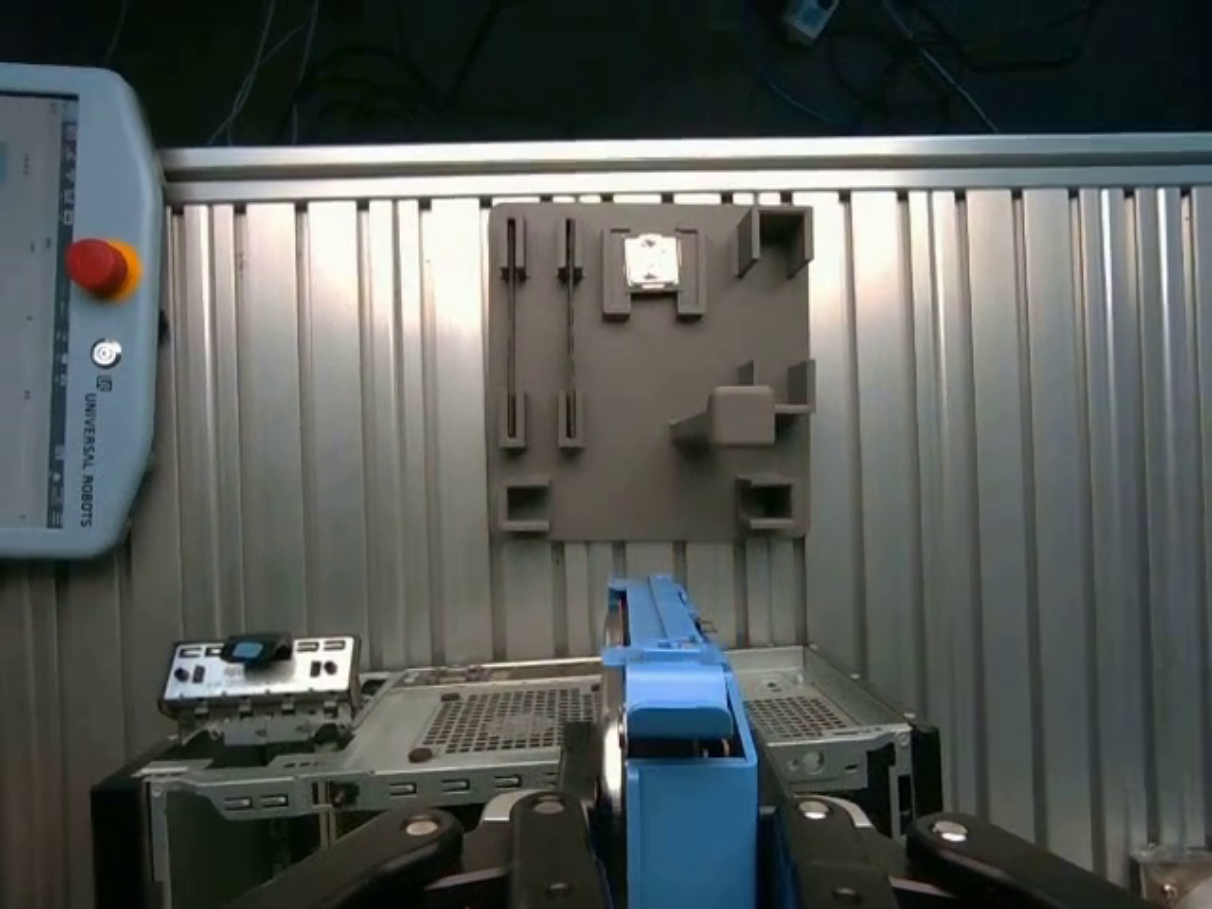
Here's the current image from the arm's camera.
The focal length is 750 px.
The true width of the grey parts tray is 0.203 m.
The camera's distance to the grey parts tray comes out to 0.485 m.
